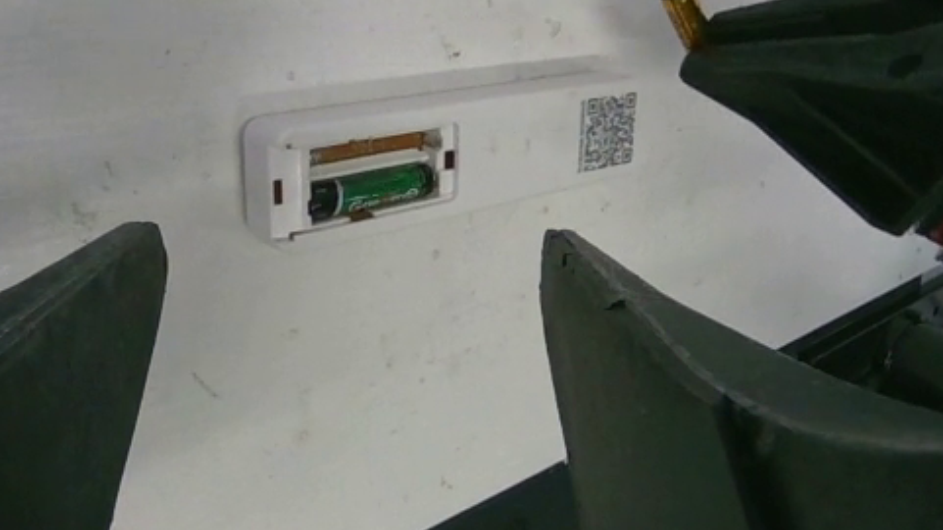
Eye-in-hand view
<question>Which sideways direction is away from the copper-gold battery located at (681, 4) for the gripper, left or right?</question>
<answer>Left</answer>
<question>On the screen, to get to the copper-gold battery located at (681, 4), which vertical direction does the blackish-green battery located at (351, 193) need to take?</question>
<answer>Up</answer>
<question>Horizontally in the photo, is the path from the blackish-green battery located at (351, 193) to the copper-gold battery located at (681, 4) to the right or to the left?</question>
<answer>Right</answer>
